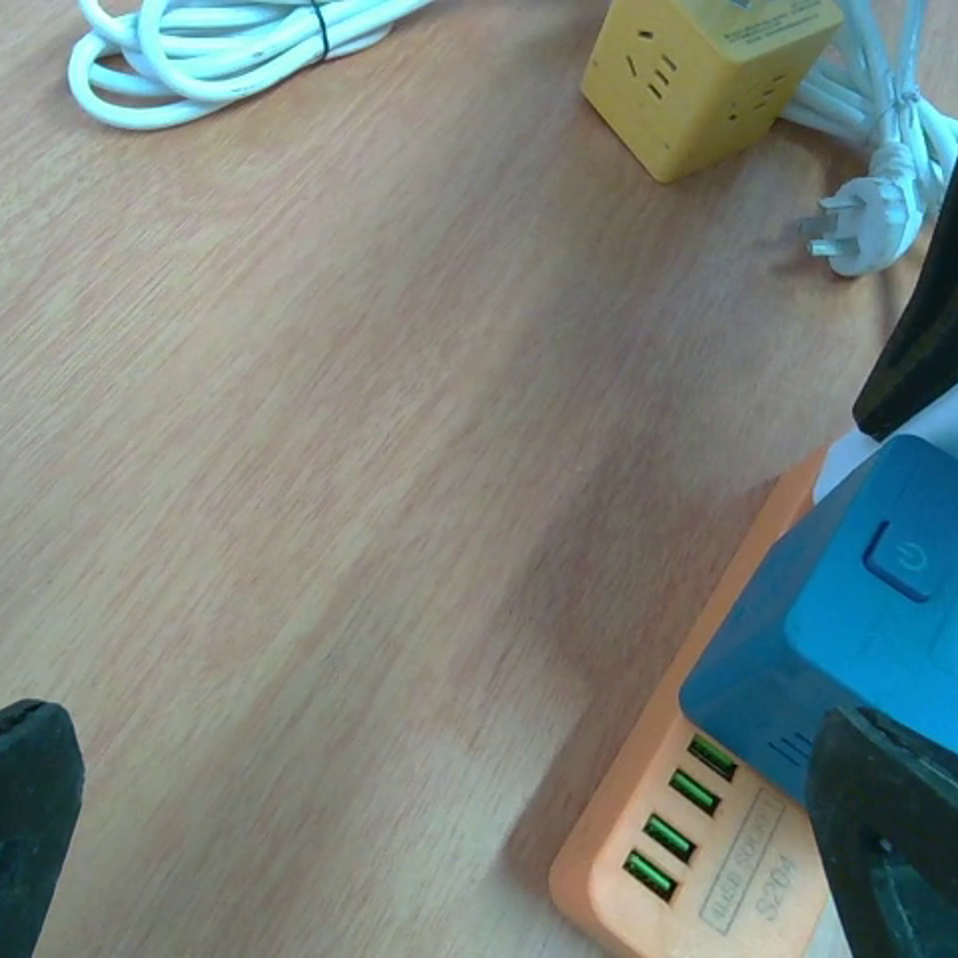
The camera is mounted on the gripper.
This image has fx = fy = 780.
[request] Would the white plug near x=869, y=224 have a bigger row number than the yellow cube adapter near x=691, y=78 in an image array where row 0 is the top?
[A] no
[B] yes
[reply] [B] yes
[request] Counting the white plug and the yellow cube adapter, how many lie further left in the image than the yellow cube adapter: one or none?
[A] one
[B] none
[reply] [B] none
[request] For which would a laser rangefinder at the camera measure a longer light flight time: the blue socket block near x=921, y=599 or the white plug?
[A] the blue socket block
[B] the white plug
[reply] [B] the white plug
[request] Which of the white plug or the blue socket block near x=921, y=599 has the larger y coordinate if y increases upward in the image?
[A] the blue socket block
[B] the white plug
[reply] [B] the white plug
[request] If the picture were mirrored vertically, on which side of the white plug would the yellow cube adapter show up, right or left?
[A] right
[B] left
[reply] [B] left
